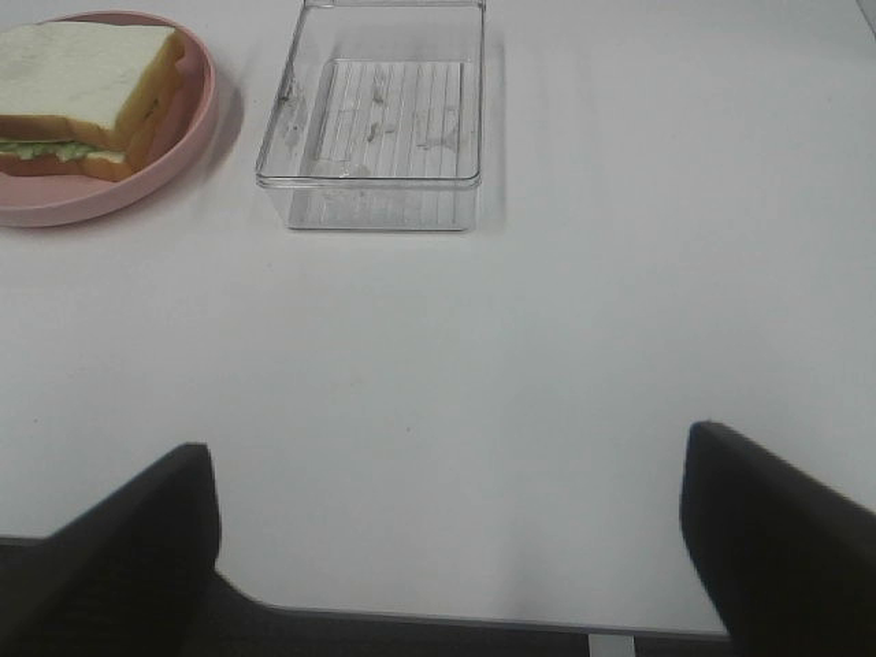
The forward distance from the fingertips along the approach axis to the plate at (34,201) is 34.7 cm.
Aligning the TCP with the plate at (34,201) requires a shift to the left.
